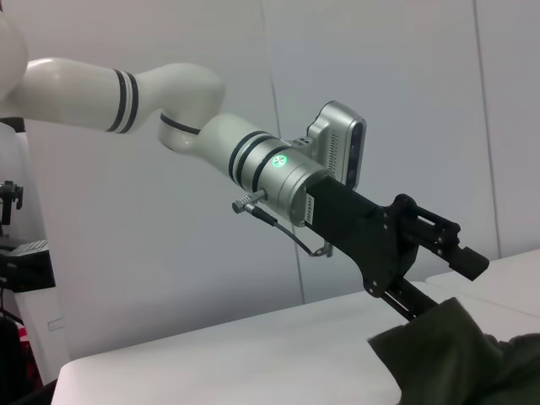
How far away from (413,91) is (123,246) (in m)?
0.59

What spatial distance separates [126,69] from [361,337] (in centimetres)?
54.2

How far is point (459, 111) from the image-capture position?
38.56 inches

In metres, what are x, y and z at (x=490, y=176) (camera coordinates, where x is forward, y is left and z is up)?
(1.006, -0.420, 0.054)

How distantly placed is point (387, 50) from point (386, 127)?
5.49 inches

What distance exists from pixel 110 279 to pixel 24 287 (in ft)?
3.26

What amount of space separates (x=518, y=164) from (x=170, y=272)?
0.70 meters

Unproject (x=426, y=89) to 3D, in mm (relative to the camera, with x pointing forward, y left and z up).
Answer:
(961, -283, 216)

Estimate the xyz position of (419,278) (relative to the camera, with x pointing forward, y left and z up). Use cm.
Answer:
(97.8, -27.5, -14.0)

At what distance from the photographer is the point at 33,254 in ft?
5.34

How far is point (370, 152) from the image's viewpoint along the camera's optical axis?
37.33 inches

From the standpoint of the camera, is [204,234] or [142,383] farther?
[204,234]

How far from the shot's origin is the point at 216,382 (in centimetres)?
60.2

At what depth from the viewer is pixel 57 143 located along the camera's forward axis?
0.79m

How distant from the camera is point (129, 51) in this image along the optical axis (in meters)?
0.82

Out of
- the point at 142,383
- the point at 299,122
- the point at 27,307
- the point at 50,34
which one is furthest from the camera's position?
the point at 27,307

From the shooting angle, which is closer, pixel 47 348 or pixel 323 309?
pixel 323 309

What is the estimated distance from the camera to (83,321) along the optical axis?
2.661ft

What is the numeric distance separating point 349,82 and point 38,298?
49.68 inches

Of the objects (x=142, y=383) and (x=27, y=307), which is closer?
(x=142, y=383)

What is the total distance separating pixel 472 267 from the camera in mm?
416

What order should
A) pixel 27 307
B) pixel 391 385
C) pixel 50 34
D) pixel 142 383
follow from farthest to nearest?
pixel 27 307, pixel 50 34, pixel 142 383, pixel 391 385

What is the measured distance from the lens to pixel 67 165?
2.601 ft
